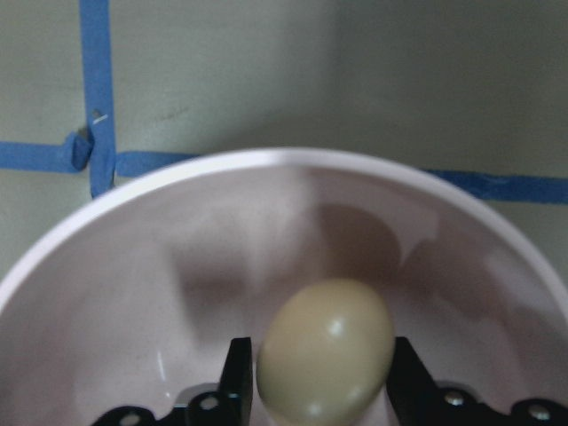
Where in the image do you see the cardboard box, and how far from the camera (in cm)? I can't see the cardboard box here.
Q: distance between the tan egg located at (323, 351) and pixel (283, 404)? 2.2 centimetres
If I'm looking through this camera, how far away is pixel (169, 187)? 14.9 centimetres
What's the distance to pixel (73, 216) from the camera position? 15.3 centimetres
